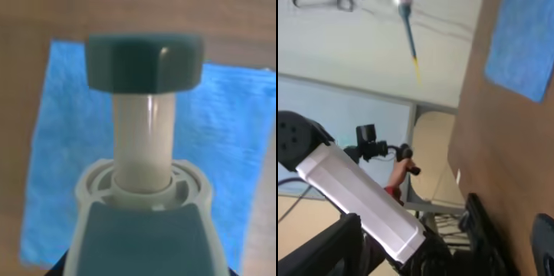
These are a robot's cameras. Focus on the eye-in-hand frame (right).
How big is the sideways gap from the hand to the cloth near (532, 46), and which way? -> Roughly 0.145 meters to the right for the cloth near (532, 46).
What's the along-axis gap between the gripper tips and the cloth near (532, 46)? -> 0.402 meters more.
